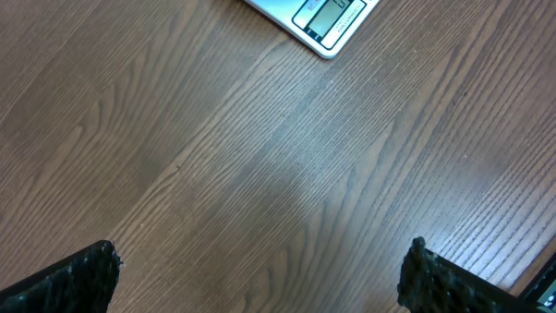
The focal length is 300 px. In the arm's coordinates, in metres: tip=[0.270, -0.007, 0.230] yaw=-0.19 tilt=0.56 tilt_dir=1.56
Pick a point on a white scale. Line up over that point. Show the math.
White scale: pixel (320, 8)
Spot straight below the gripper: (284, 197)
Gap right in the image ≈ 0.041 m
Gap up in the image ≈ 0.206 m
Image right, in the arm's axes = (cos(yaw), sin(yaw)) = (cos(-0.19), sin(-0.19)) = (0.982, -0.189)
Image up, in the arm's axes = (-sin(yaw), cos(yaw)) = (0.189, 0.982)
Move = gap right × image right + gap up × image up = 0.041 × (0.982, -0.189) + 0.206 × (0.189, 0.982) = (0.079, 0.195) m
Target = tip + move = (0.270, -0.007) + (0.079, 0.195) = (0.349, 0.188) m
Distance to move = √(0.079² + 0.195²) = 0.210 m
Lined up already (within 0.02 m)? 0.210 ≥ 0.02, so no
